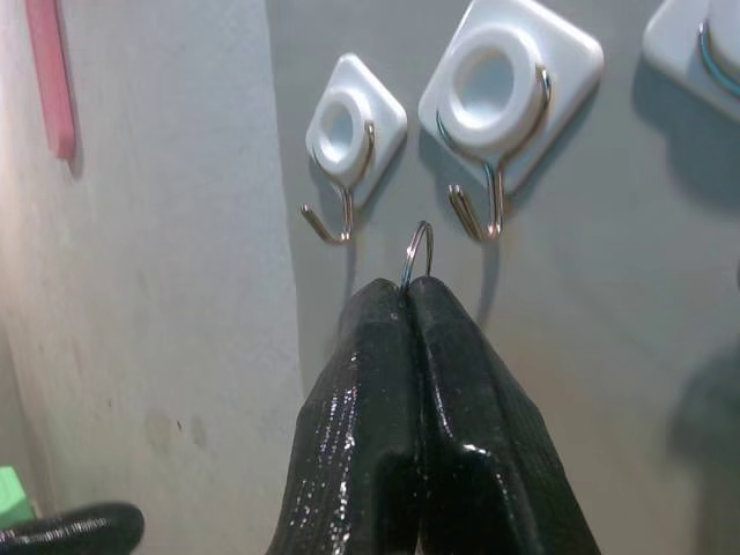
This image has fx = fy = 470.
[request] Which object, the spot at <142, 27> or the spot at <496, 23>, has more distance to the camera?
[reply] The spot at <142, 27>.
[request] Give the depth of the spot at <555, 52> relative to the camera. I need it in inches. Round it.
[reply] About 4 inches.
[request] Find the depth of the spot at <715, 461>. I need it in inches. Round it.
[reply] About 4 inches.
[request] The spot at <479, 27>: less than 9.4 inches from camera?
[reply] Yes.
